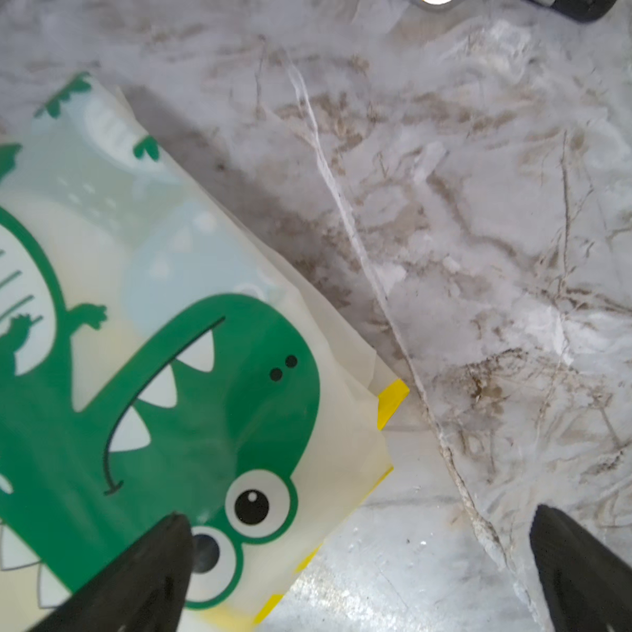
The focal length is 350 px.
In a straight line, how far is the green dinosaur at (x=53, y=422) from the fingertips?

122 mm

